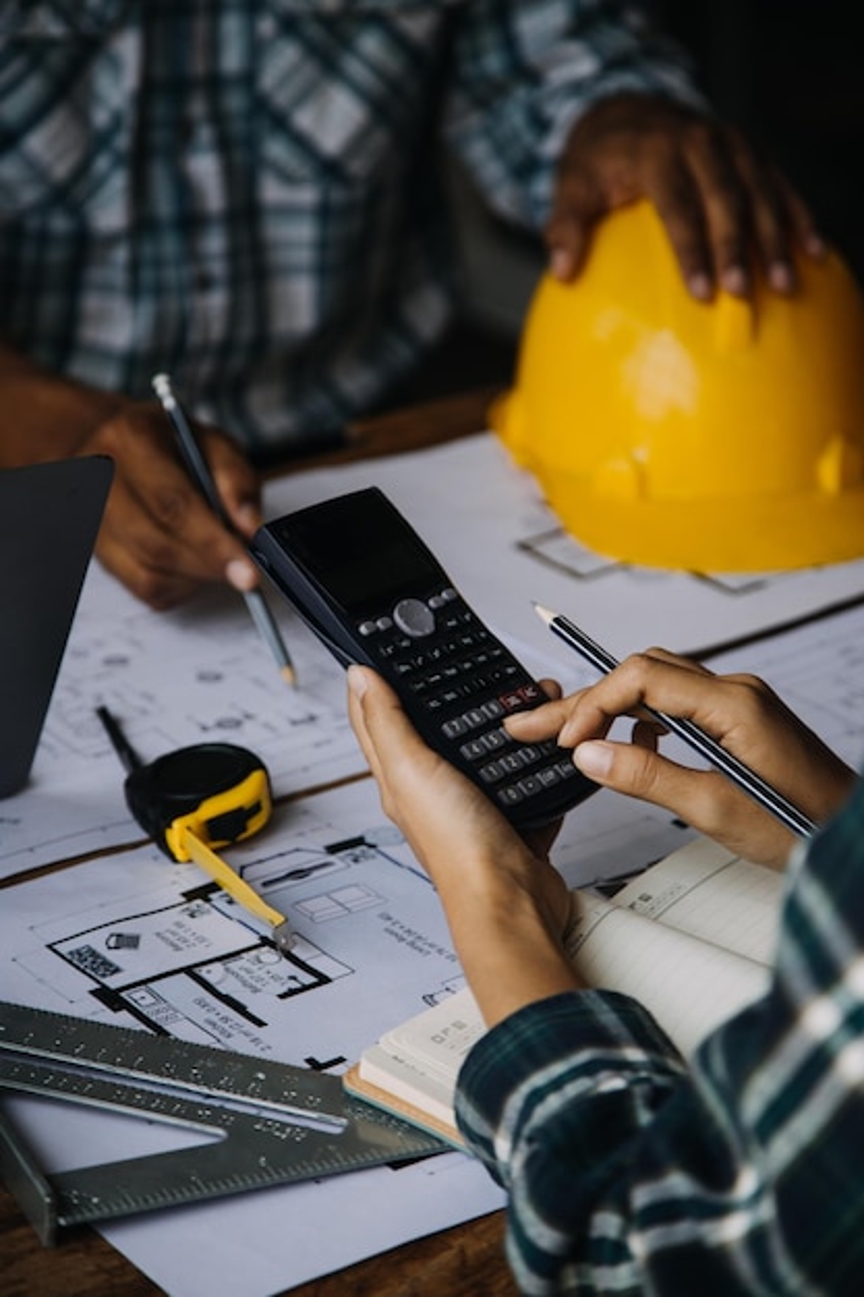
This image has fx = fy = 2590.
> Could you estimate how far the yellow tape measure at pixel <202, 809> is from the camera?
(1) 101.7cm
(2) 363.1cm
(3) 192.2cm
1
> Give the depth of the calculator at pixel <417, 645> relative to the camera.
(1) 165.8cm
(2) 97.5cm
2
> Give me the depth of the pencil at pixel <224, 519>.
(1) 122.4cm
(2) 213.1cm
1
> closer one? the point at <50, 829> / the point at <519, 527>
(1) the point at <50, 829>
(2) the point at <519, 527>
1
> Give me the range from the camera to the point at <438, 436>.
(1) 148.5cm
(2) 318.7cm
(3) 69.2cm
1
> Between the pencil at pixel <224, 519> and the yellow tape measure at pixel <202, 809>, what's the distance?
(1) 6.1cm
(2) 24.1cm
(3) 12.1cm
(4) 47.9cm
2
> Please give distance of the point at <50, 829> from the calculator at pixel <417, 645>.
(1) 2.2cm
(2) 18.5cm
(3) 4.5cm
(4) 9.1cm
2
